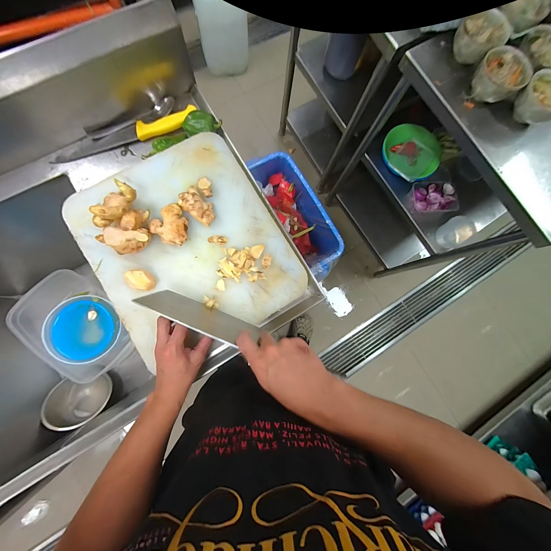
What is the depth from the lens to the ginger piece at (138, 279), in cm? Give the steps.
Edges: (124, 277), (156, 281)
Real size parallel to the image plane ≈ 6.0 cm
Apparent size = √((156 − 124)² + (281 − 277)²) = 32 px
Focal length ≈ 230 px
Distance from the camera = focal length × real size / apparent size = 230 × 6.0 / 32 = 43.1 cm
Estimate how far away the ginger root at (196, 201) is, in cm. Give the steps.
Edges: (205, 177), (205, 225)
Real size parallel to the image plane ≈ 9.6 cm
Apparent size = 225 − 177 = 48 px
Distance from the camera = focal length × real size / apparent size = 230 × 9.6 / 48 = 46.0 cm
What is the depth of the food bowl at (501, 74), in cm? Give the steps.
Edges: (473, 74), (533, 74)
Real size parallel to the image plane ≈ 14.2 cm
Apparent size = 533 − 473 = 60 px
Distance from the camera = focal length × real size / apparent size = 230 × 14.2 / 60 = 54.4 cm
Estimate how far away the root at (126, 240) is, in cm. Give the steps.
Edges: (95, 237), (149, 240)
Real size parallel to the image plane ≈ 9.7 cm
Apparent size = √((149 − 95)² + (240 − 237)²) = 54 px
Distance from the camera = focal length × real size / apparent size = 230 × 9.7 / 54 = 41.3 cm
